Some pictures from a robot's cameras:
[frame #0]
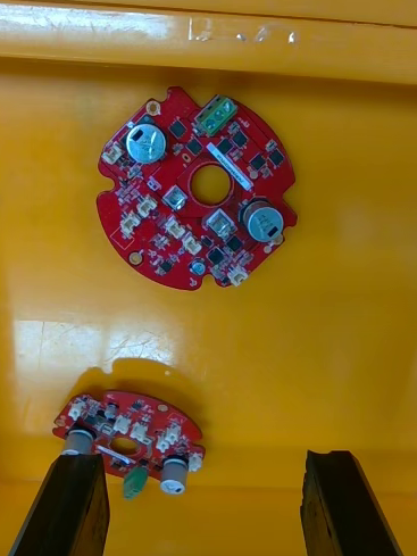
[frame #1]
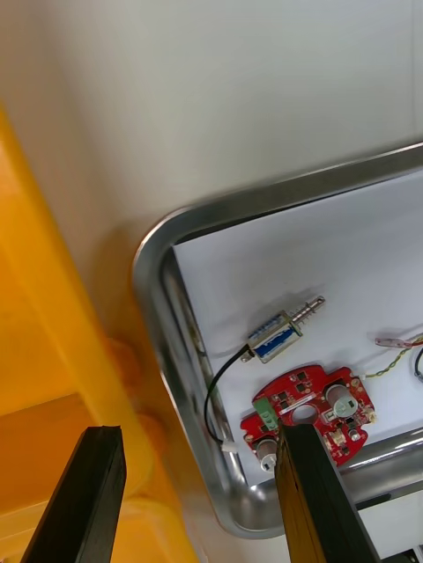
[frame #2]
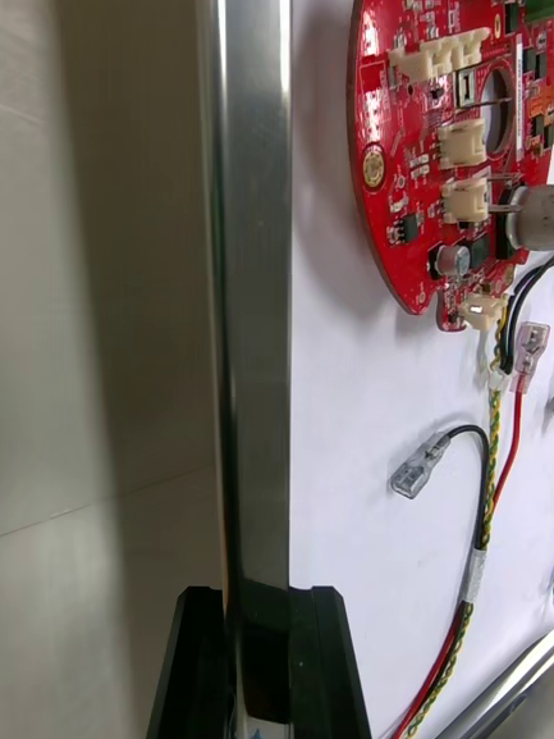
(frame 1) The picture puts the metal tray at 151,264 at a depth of 6.4 inches.
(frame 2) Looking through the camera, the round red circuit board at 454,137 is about 4.3 inches away.
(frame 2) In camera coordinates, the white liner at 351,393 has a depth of 5.5 inches.
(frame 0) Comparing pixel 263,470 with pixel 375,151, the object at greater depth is pixel 263,470.
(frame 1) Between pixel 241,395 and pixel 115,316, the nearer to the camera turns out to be pixel 115,316.
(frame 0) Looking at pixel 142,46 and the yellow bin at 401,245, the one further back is the yellow bin at 401,245.
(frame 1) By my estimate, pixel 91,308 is 5.2 inches from the camera.
